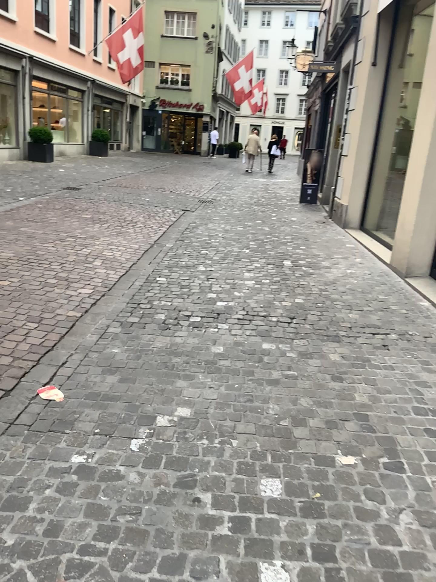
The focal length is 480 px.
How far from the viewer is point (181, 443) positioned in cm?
224

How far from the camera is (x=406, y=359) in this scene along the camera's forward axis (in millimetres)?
3270

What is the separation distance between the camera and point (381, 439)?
92.7 inches

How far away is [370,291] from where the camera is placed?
483cm

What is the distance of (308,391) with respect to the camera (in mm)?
2775

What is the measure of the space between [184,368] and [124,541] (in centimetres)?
137

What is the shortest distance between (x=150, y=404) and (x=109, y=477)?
1.97 ft

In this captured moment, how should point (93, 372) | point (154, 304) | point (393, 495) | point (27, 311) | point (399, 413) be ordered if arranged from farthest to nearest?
point (154, 304) > point (27, 311) > point (93, 372) > point (399, 413) > point (393, 495)

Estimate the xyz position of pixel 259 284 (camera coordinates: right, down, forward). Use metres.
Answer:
(0.41, 0.00, 4.75)

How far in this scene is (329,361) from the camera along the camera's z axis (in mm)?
3168

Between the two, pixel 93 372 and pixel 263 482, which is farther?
pixel 93 372

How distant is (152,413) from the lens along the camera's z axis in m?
2.47

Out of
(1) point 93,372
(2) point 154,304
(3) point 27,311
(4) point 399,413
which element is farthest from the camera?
(2) point 154,304

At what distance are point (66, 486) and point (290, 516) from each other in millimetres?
886

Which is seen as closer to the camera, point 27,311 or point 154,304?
point 27,311

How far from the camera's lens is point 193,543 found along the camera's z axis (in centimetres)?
168

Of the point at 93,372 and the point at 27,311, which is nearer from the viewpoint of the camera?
the point at 93,372

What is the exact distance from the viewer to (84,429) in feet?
7.53

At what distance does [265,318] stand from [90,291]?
1.54m

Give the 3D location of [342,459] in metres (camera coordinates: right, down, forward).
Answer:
(0.57, 0.79, 2.18)

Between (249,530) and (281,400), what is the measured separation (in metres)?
0.98

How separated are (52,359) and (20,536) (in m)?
1.44

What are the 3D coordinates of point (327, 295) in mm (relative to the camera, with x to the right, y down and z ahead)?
(1030, 103, 4535)
